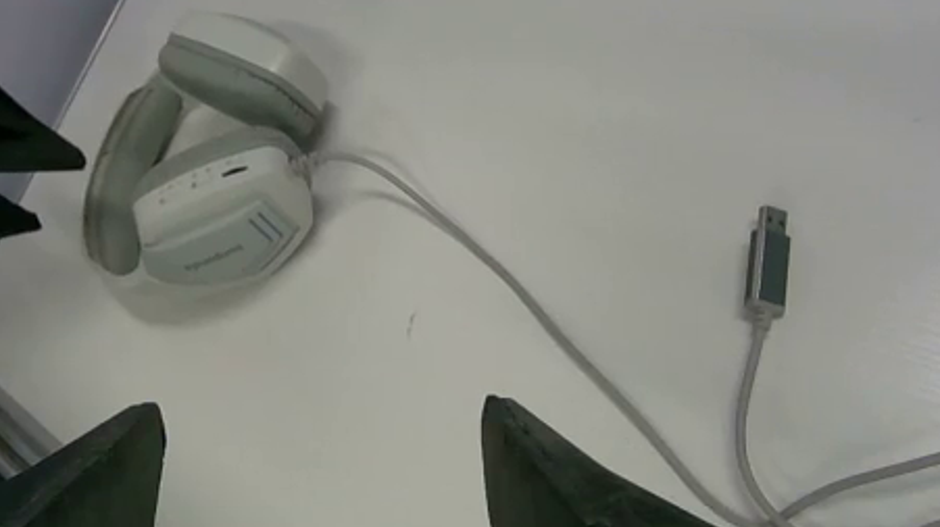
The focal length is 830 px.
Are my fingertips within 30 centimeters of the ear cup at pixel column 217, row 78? No
